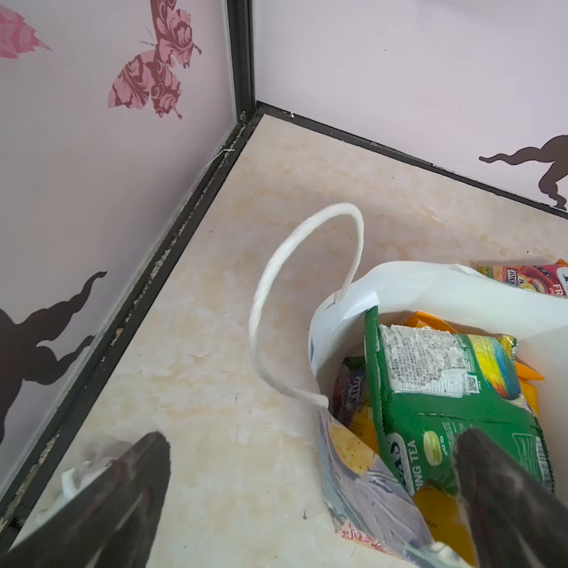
Right or left: which way to slide the gripper toward the green packet at pixel <446, 388>? Answer: right
How much reach is still needed along the approach axis to get level with the green packet at pixel <446, 388>? Roughly is fine. Answer: around 10 centimeters
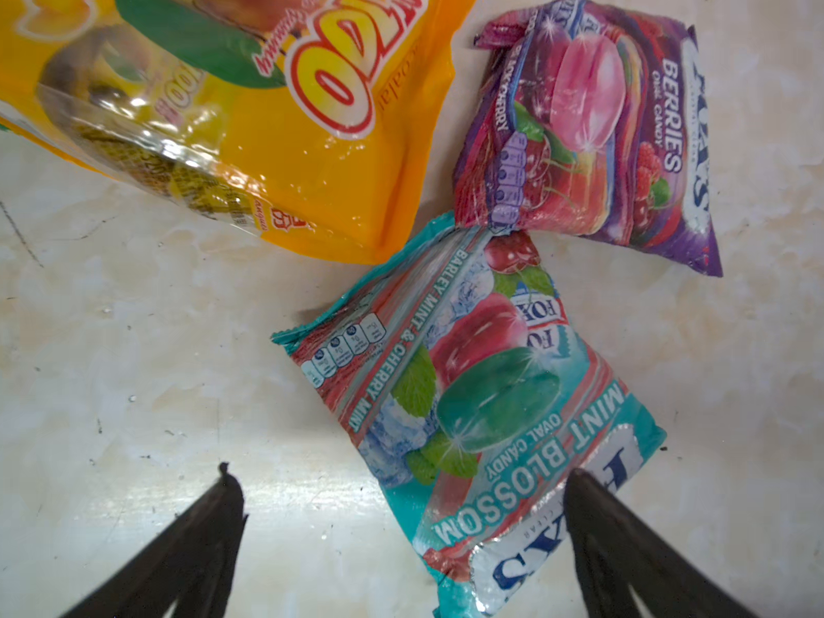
Right or left: which way to slide the gripper toward the yellow packet at pixel <242, 121>? Answer: left
How much reach is still needed along the approach axis to get level with the yellow packet at pixel <242, 121>? Roughly is fine. Answer: around 6 centimeters
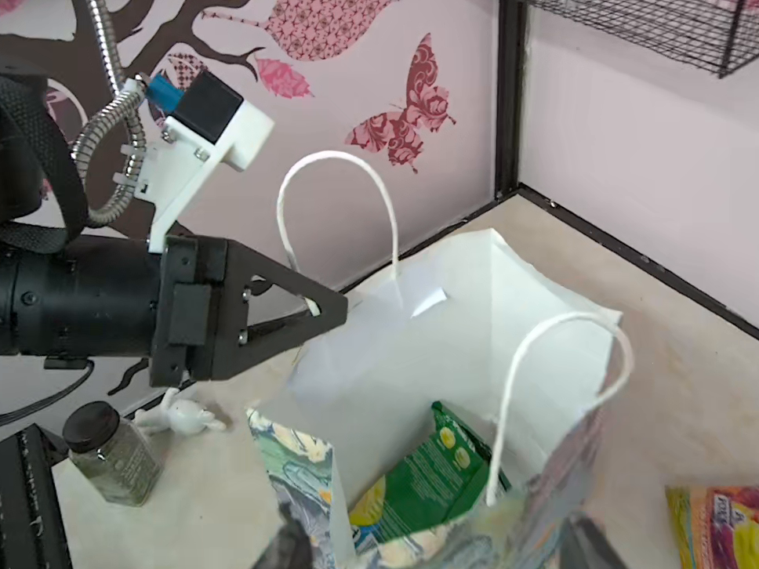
How much reach is still needed along the approach axis to get level with the green snack packet? Roughly is fine. Answer: around 25 centimeters
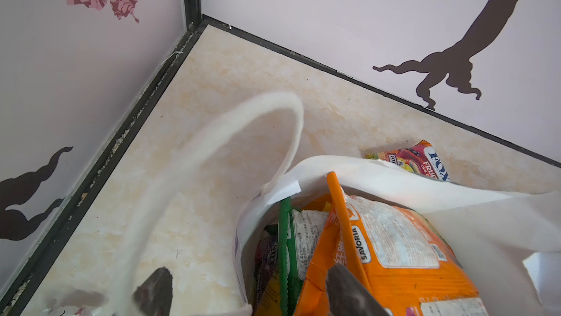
How much reach is still needed along the approach axis to get level with the orange packet at pixel <408, 257>? Roughly is fine. Answer: around 4 centimeters
